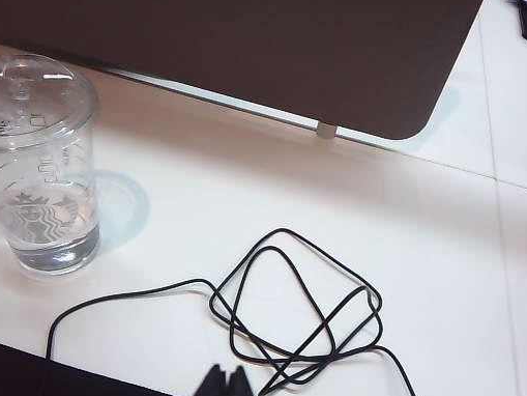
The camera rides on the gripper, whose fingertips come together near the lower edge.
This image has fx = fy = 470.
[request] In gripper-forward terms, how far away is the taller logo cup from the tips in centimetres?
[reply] 19.3 cm
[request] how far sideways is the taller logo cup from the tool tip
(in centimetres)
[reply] Left by 14.0 cm
